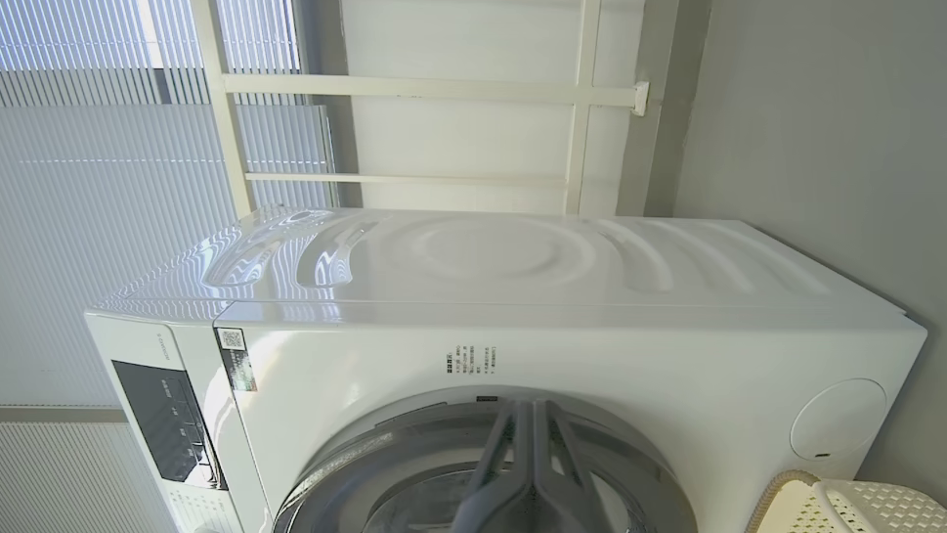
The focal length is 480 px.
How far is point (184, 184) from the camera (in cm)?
125.9
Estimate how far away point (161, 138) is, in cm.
120.6
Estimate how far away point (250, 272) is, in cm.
50.3
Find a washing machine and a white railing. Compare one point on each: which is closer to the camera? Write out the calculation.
Washing machine: at (324, 348), depth ≈ 41.7 cm
White railing: at (577, 94), depth ≈ 108.2 cm
Comparison: 41.7 < 108.2
Answer: washing machine
